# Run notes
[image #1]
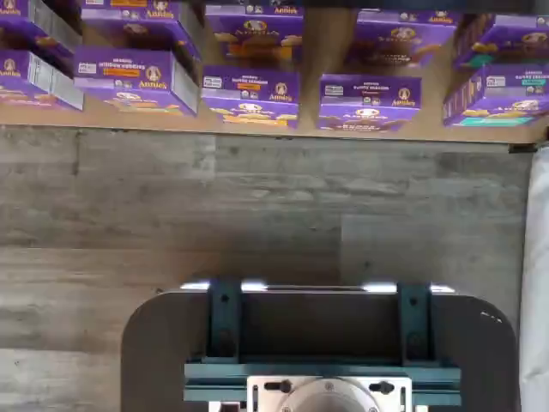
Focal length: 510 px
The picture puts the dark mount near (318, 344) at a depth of 67.7 cm.
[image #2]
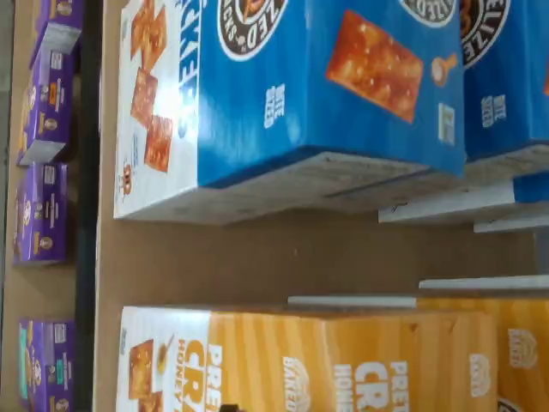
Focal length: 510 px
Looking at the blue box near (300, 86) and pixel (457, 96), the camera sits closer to the blue box near (300, 86).
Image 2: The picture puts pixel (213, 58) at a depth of 21.5 cm.
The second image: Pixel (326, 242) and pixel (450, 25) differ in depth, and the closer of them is pixel (450, 25).
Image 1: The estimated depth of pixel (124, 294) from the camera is 102.9 cm.
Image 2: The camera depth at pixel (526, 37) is 22.4 cm.
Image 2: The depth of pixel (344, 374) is 14.1 cm.
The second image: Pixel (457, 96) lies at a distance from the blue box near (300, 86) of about 6.4 cm.
